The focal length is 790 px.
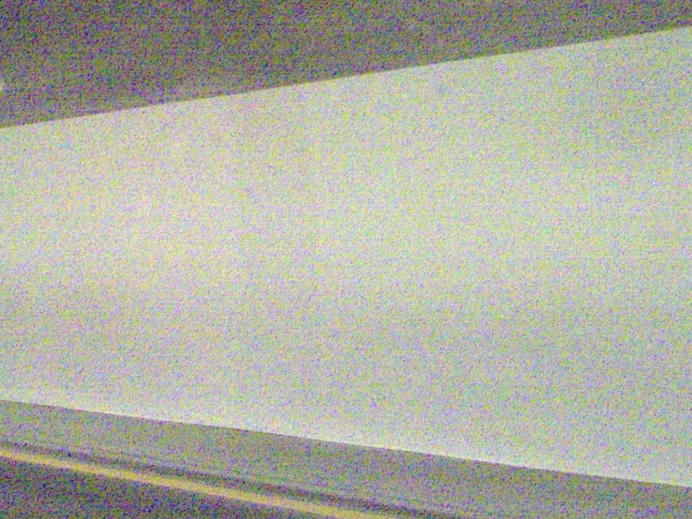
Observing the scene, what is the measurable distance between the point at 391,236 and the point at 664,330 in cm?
220

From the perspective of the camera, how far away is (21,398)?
27.9 feet

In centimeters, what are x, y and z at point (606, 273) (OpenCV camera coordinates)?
(188, 10, 594)

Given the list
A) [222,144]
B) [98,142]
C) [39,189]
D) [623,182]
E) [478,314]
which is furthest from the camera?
[39,189]

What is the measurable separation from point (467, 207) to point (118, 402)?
13.1 feet

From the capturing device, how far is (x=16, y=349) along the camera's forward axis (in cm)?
872

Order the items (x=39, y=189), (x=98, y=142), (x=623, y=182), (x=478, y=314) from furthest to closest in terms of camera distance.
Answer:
(x=39, y=189) > (x=98, y=142) > (x=478, y=314) > (x=623, y=182)

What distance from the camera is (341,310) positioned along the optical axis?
6.93 m

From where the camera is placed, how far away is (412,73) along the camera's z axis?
6.37 m

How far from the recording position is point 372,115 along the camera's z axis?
261 inches

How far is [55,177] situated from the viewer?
27.8 ft

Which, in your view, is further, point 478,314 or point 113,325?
point 113,325

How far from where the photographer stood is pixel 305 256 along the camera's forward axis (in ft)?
23.4

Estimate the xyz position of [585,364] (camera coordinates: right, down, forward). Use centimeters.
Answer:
(173, 74, 592)

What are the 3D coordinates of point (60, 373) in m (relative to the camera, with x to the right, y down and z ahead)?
(-3.09, 1.19, 8.34)

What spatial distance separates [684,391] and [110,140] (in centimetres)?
565

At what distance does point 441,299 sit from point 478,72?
1.74 meters

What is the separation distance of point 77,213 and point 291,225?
107 inches

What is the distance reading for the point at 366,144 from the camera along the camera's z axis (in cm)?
670

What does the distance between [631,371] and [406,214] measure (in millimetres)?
2078

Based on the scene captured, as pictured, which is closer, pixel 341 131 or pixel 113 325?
pixel 341 131

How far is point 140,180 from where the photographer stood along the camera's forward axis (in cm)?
791

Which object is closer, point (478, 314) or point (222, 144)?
point (478, 314)
